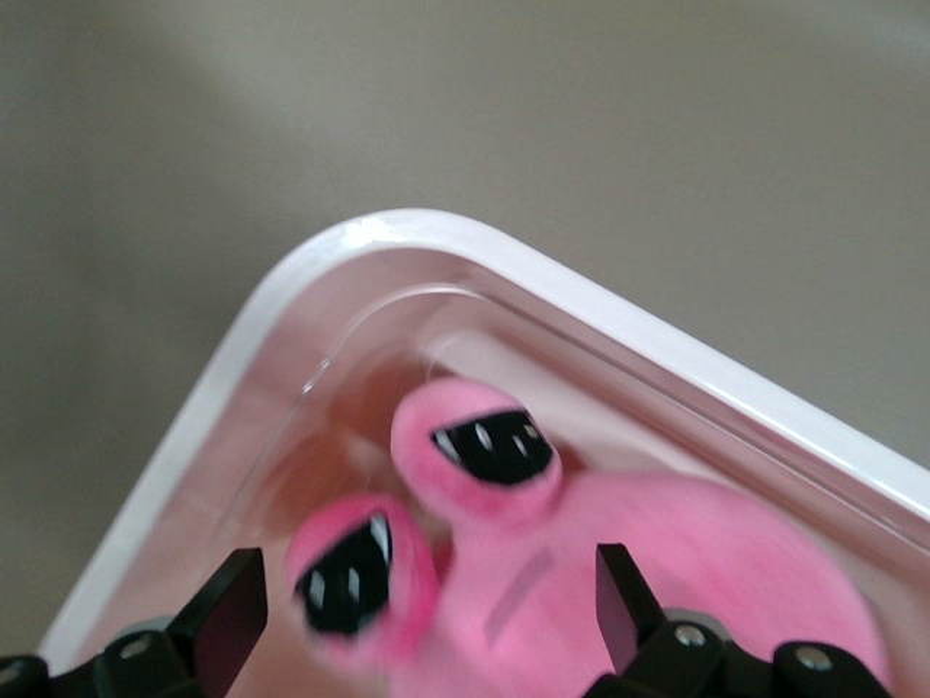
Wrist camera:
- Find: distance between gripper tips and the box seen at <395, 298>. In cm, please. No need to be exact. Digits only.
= 10
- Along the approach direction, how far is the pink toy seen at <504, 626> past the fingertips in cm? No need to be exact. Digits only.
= 4
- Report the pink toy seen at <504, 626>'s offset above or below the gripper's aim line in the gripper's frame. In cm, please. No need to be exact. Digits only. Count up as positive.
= -5
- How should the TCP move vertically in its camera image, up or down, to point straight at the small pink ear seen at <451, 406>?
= up
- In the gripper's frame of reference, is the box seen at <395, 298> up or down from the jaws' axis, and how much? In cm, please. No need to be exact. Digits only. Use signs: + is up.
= 7
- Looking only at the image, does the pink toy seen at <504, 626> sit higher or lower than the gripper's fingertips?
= lower
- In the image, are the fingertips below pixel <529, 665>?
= no
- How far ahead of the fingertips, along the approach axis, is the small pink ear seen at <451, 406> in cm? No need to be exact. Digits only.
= 7
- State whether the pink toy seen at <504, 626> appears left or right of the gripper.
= right
